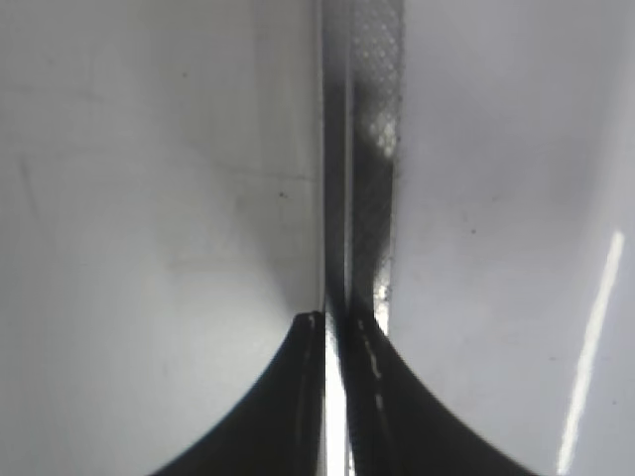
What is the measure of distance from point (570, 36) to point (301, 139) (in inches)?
2.47

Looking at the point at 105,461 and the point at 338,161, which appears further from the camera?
the point at 105,461

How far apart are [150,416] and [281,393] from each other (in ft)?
0.229

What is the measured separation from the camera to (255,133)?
0.363ft

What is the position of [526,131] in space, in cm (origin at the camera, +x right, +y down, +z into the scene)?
(4.8, -2.1, 11.3)

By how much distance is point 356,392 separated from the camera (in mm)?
96

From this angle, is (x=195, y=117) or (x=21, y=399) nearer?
(x=195, y=117)

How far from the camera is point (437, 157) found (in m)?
0.114

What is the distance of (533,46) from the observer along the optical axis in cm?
10.8

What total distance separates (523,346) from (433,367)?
2.4 centimetres

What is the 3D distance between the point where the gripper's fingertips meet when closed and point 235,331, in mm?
25

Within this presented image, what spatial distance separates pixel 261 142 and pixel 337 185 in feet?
0.067

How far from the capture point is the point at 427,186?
117 millimetres

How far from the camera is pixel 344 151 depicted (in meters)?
0.112

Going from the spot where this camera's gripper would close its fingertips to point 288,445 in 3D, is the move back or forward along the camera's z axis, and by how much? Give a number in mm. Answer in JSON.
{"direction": "back", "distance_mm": 52}

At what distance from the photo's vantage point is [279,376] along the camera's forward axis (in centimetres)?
8.9

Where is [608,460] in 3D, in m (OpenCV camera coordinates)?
(0.090, 0.074, 0.151)

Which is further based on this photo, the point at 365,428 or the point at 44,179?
the point at 44,179

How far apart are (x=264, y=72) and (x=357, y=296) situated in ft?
0.194

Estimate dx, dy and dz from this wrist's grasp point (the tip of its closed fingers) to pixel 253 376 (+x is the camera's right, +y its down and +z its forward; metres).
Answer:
(-0.020, 0.006, 0.011)

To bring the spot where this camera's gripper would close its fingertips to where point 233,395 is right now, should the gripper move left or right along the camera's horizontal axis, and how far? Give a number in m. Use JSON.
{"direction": "left", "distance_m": 0.025}

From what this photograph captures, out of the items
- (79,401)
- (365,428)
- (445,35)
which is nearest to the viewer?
(365,428)

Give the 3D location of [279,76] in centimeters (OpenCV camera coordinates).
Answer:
(-0.8, -3.2, 10.7)

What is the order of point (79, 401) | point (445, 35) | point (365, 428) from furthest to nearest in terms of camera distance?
point (79, 401) → point (445, 35) → point (365, 428)

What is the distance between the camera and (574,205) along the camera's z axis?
0.119m

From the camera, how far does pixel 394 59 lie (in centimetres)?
10.6
